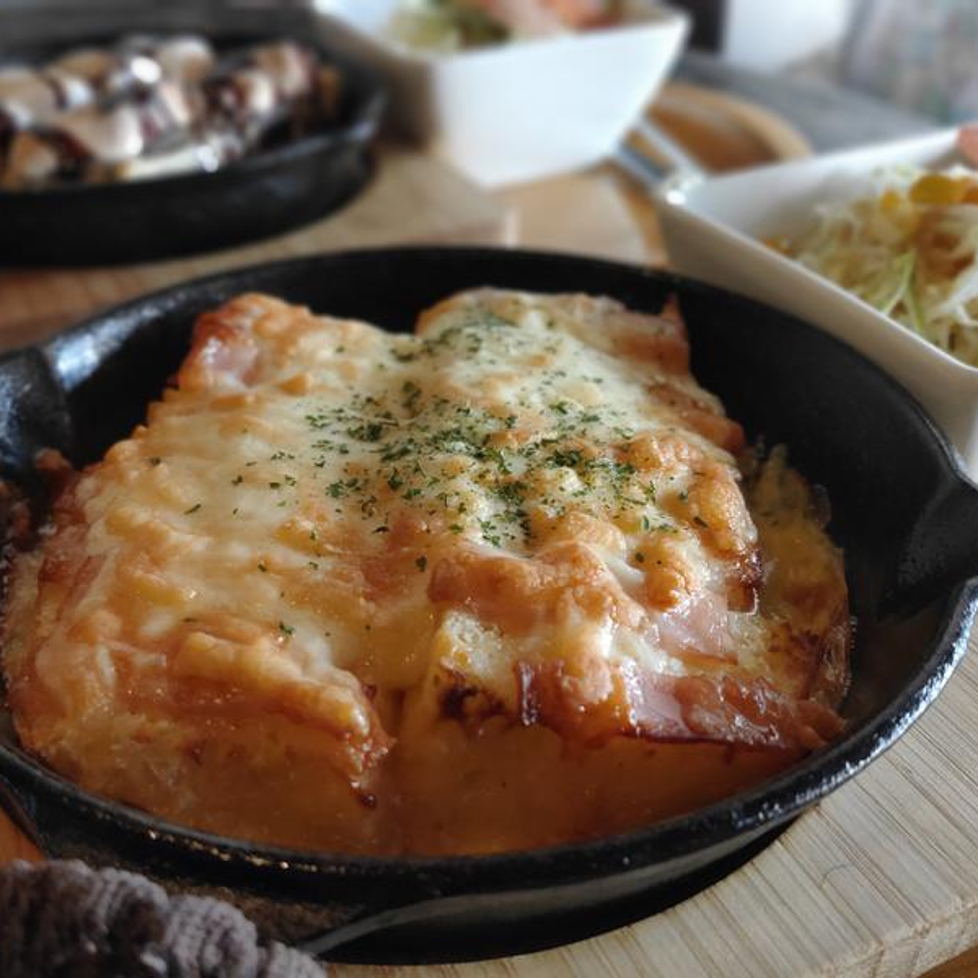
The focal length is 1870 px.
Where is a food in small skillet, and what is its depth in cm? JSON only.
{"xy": [429, 589], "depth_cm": 27.1}
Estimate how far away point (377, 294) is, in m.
0.376
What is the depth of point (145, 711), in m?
0.262
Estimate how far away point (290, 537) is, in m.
0.283
